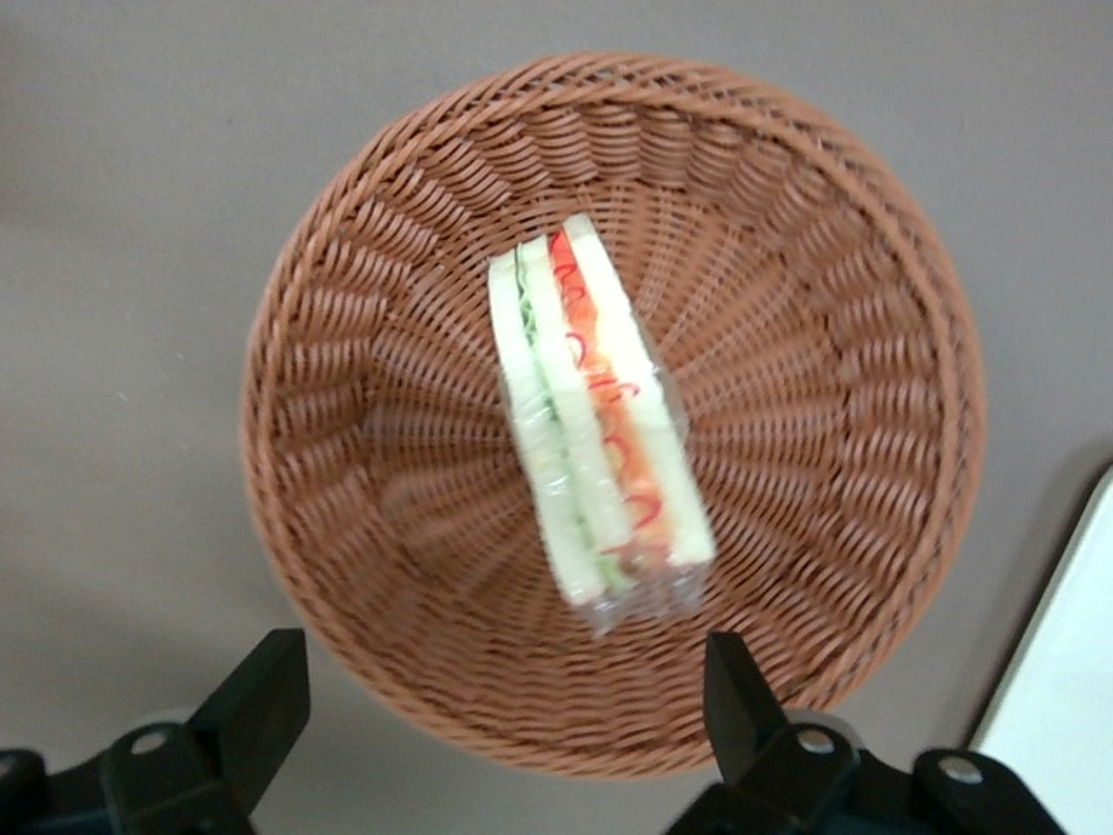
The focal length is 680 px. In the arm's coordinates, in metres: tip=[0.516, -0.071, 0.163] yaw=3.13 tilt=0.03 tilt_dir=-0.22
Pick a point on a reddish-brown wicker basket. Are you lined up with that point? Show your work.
Reddish-brown wicker basket: at (790, 279)
Where the gripper would land: (545, 481)
Error right in the image ≈ 0.108 m
Error up in the image ≈ 0.093 m
Image right, in the arm's axes = (cos(yaw), sin(yaw)) = (cos(3.13), sin(3.13)) = (-1.000, 0.012)
Image up, in the arm's axes = (-sin(yaw), cos(yaw)) = (-0.012, -1.000)
Move = error right × image right + error up × image up = 0.108 × (-1.000, 0.012) + 0.093 × (-0.012, -1.000) = (-0.109, -0.092) m
New position = tip + move = (0.516, -0.071) + (-0.109, -0.092) = (0.407, -0.163) m
Length of the move = √((-0.109)² + (-0.092)²) = 0.143 m
Lined up (within 0.02 m)? 0.143 ≥ 0.02, so no
